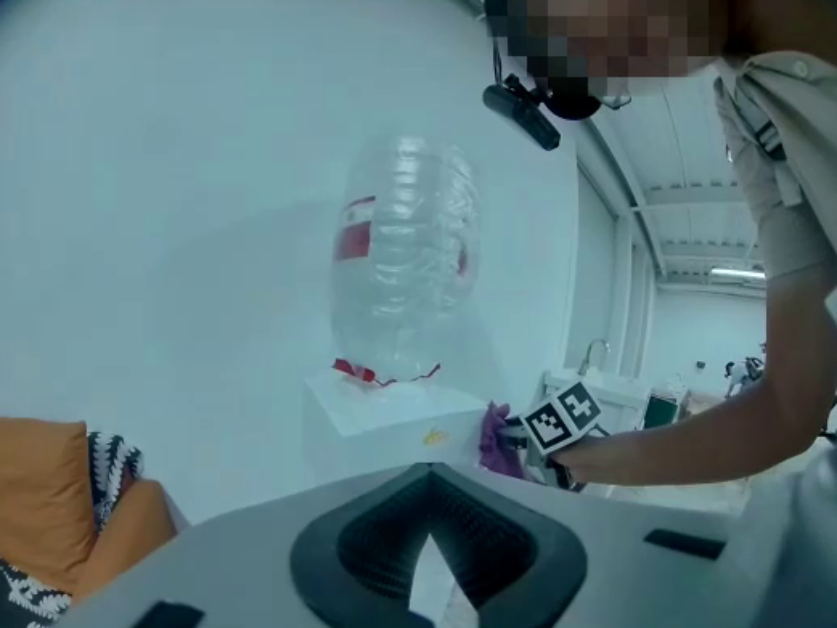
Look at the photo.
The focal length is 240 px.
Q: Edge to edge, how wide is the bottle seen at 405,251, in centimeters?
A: 25.1 centimeters.
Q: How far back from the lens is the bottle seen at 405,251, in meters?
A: 0.359 meters.
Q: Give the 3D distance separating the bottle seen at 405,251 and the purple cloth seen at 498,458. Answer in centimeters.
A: 40.4 centimeters.
